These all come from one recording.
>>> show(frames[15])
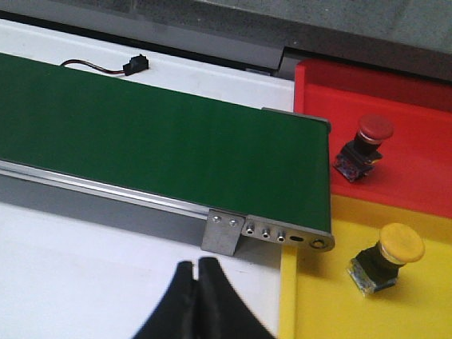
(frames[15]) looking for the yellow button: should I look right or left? right
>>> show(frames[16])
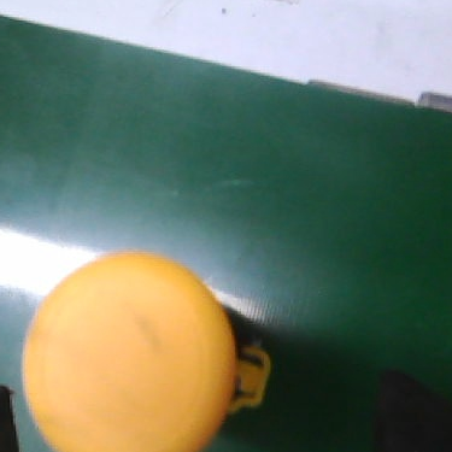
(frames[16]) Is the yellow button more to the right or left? left
